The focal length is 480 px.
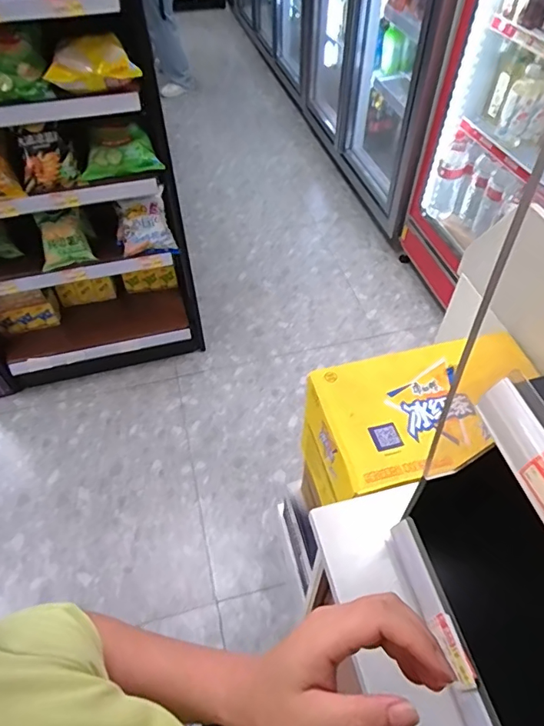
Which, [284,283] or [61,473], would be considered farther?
[284,283]

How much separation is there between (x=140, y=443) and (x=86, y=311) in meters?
0.564

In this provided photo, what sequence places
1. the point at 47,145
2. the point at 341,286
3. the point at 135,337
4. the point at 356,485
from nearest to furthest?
the point at 356,485 → the point at 47,145 → the point at 135,337 → the point at 341,286

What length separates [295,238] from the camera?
2.301 m

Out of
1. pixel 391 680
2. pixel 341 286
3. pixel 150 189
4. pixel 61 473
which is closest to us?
pixel 391 680

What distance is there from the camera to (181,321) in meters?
1.765

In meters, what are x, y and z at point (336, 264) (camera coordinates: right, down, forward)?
(0.296, -0.447, 2.180)

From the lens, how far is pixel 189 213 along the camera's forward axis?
7.822 ft

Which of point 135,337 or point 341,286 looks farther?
point 341,286

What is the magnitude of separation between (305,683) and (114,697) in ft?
0.352

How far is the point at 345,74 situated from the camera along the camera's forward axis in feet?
7.924

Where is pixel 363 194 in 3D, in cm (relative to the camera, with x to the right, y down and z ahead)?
(48.2, -88.2, 251.2)

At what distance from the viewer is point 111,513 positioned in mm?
1499

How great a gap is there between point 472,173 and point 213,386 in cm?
129.5

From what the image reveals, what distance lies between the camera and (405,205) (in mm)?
2057

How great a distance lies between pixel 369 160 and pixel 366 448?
2247mm

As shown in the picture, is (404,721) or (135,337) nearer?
(404,721)

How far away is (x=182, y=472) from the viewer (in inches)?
61.04

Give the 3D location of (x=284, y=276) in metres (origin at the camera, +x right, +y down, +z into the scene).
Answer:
(0.057, -0.387, 2.139)

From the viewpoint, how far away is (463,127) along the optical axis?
5.786ft

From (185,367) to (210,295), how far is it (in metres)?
0.451

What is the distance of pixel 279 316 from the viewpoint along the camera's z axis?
6.522 feet

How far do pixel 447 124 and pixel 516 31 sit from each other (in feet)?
1.056
